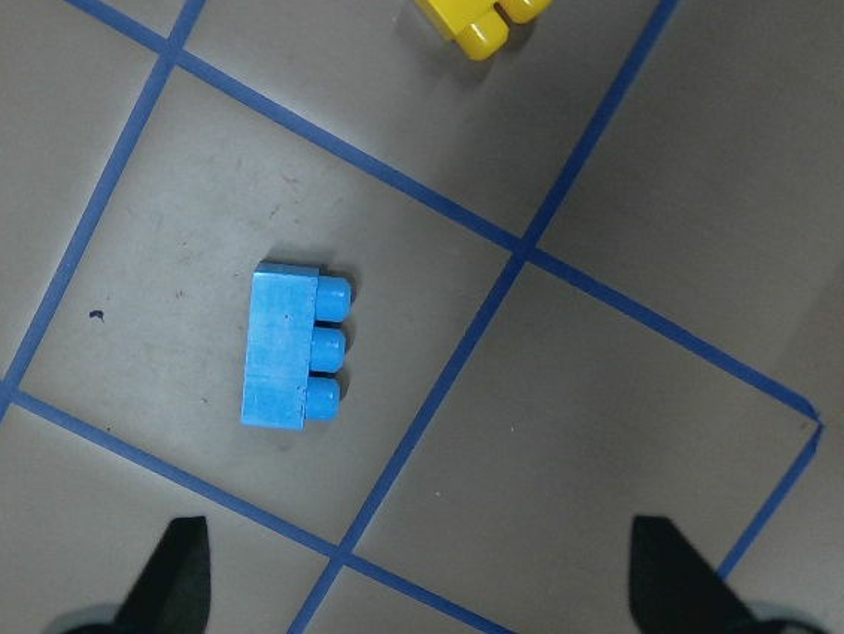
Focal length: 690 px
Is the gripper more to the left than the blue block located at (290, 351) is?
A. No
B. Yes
A

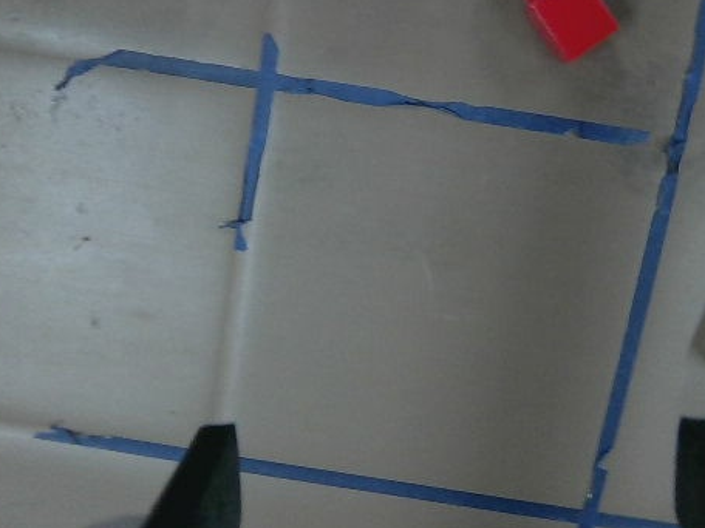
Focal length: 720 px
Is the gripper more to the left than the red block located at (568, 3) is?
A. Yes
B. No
A

